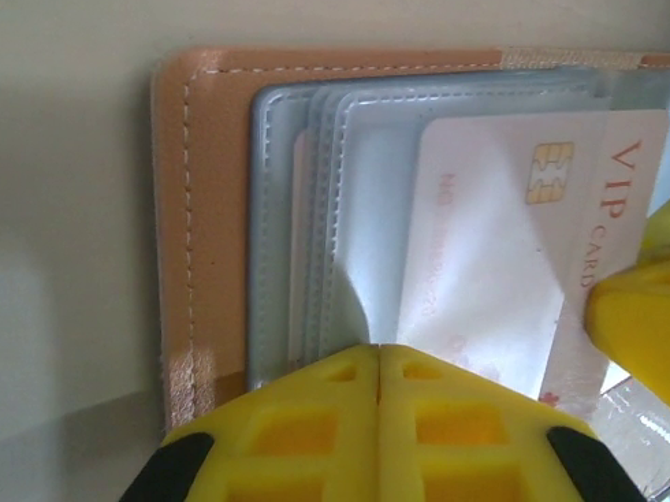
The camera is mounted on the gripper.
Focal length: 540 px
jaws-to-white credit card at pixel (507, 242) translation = Right 23 mm; up 18 mm; forward 14 mm
